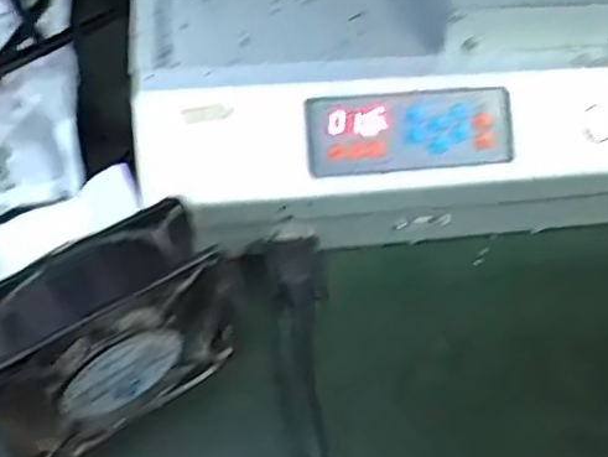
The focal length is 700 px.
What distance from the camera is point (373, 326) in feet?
1.43

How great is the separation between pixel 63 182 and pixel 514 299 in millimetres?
289

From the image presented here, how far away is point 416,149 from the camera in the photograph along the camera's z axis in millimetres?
383

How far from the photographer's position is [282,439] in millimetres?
396

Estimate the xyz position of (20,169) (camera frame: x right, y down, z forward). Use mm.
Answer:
(-179, -38, 445)

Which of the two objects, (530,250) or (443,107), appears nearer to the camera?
(443,107)

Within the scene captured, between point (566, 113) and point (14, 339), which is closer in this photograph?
point (14, 339)

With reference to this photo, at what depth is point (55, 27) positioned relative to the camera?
1.652ft

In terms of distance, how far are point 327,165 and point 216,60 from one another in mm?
84

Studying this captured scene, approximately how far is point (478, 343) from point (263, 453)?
0.15 m

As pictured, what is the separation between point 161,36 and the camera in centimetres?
38.7

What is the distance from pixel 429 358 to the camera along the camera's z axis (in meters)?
0.43

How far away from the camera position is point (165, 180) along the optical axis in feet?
1.22

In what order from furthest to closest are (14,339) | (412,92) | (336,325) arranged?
1. (336,325)
2. (412,92)
3. (14,339)

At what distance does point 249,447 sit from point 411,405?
0.10 metres

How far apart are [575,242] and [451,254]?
0.08 m

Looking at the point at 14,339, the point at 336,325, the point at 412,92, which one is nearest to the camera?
the point at 14,339

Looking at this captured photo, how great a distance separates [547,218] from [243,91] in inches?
8.74

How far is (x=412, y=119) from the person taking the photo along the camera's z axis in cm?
37.7

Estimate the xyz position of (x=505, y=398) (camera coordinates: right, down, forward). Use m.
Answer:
(0.119, 0.099, 0.419)

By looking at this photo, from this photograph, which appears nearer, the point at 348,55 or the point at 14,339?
the point at 14,339

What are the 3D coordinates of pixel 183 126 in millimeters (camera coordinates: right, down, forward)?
(-63, -54, 367)

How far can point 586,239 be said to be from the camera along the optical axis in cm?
45.9
